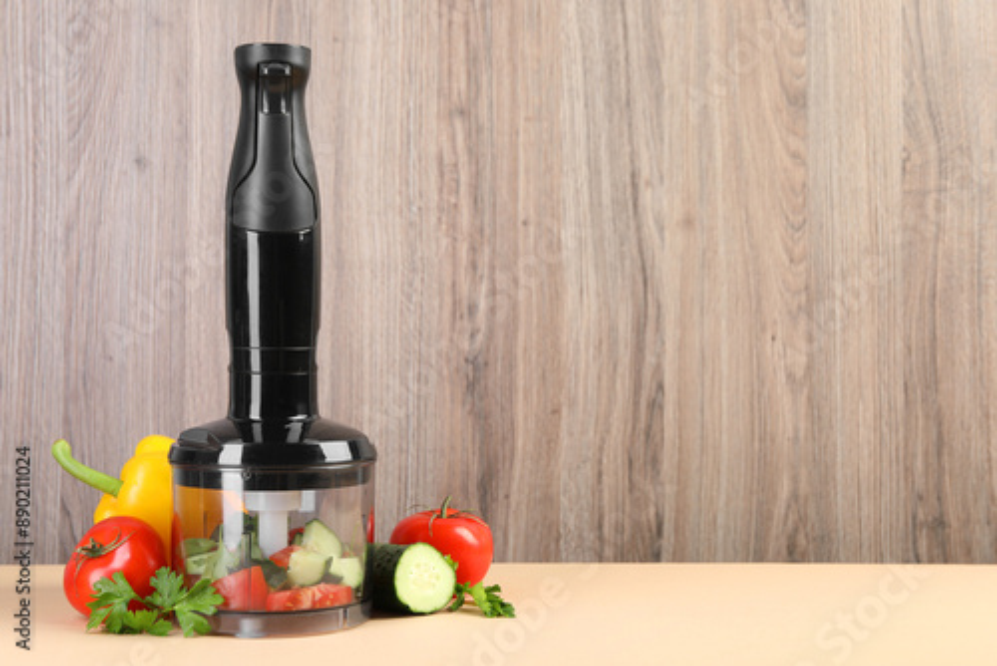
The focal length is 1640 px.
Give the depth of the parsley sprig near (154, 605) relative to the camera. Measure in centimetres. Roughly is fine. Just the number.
101
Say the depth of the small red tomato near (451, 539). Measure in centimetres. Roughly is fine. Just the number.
108
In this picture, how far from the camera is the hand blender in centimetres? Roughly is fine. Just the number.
101
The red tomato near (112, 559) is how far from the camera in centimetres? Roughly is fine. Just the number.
102
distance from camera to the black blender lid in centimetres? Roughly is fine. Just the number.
99
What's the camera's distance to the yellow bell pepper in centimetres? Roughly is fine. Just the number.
110
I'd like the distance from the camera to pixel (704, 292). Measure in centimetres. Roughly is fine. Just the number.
128
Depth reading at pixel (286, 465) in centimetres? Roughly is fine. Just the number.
99
